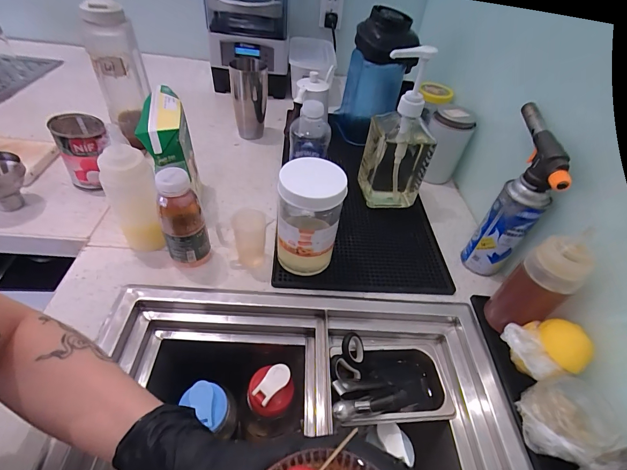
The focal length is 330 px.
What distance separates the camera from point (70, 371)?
0.260 m

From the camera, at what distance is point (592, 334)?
1.300 ft

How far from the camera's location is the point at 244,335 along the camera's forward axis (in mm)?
493

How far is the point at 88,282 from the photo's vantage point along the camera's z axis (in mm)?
477

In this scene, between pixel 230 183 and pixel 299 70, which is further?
pixel 299 70

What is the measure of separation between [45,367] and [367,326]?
0.383m

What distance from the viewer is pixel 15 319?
265 millimetres

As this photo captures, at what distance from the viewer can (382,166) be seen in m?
0.596

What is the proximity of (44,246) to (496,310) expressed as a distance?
72.5 cm

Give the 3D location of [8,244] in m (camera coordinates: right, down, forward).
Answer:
(-0.504, 0.015, 0.542)

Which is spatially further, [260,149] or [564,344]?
[260,149]

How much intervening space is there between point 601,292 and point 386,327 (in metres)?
0.267

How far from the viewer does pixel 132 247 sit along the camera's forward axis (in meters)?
0.527

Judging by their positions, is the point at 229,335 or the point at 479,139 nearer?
the point at 229,335

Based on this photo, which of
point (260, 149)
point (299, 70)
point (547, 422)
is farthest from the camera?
point (299, 70)

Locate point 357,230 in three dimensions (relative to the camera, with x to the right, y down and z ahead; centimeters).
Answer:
(8.2, -0.9, 60.9)

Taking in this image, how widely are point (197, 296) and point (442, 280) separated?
390 millimetres

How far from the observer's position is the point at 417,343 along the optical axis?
0.516 meters

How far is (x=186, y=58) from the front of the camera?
1027 mm

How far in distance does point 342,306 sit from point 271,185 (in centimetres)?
30.4

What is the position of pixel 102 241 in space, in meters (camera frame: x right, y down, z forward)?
(-0.342, 0.011, 0.529)

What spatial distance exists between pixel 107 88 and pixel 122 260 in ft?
1.150

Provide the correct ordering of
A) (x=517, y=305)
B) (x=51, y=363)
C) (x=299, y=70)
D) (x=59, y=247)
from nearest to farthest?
(x=51, y=363) → (x=517, y=305) → (x=59, y=247) → (x=299, y=70)
